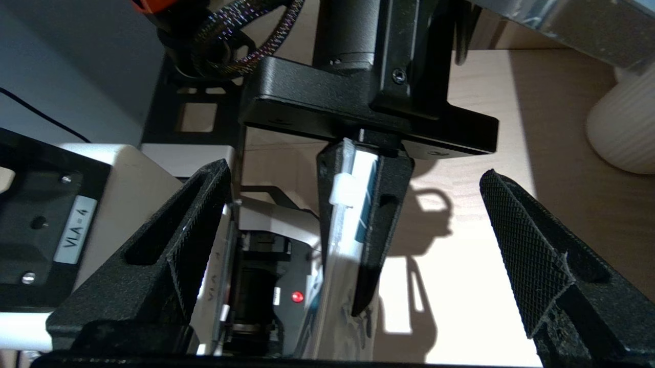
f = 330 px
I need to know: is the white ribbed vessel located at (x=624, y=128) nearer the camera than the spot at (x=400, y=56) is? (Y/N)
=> N
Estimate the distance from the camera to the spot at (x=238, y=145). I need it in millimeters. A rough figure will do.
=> about 497 mm
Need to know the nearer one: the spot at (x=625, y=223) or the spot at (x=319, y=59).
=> the spot at (x=319, y=59)
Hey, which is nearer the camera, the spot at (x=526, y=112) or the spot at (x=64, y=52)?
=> the spot at (x=526, y=112)
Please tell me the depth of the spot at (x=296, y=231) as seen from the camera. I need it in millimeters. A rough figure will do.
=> about 887 mm
